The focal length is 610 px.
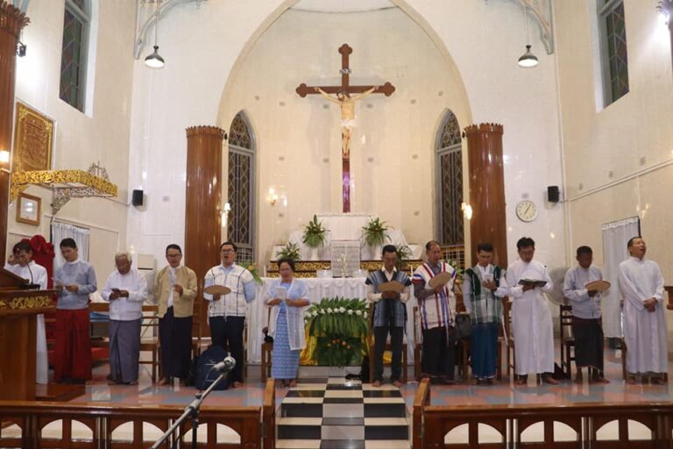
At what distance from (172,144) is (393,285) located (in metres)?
7.19

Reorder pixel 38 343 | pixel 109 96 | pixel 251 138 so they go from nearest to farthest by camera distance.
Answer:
1. pixel 38 343
2. pixel 109 96
3. pixel 251 138

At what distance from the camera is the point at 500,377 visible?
6.92m

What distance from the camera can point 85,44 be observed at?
35.1ft

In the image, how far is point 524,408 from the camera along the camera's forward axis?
131 inches

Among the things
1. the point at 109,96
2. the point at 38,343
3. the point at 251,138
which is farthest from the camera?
the point at 251,138

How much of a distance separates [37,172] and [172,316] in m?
3.11

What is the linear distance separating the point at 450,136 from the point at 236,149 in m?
4.94

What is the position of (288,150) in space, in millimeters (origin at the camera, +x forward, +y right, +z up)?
(14742, -1156, 1792)

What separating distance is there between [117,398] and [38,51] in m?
5.57

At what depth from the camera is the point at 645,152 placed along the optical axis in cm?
898

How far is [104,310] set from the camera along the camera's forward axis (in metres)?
7.78

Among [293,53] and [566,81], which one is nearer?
[566,81]

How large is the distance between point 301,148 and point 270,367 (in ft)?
27.6

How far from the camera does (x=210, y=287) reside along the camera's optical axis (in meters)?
6.33

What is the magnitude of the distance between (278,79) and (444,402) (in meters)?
10.8

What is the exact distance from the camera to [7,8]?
24.1 ft

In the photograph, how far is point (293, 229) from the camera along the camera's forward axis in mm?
14406

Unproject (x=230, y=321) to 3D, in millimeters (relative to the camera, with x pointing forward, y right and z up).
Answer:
(6586, -1151, -1047)

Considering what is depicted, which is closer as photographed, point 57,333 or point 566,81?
point 57,333

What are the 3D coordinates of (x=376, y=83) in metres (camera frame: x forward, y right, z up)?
(14.97, 0.98, 3.46)

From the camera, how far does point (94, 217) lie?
10.4 metres

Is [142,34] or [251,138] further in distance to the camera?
[251,138]
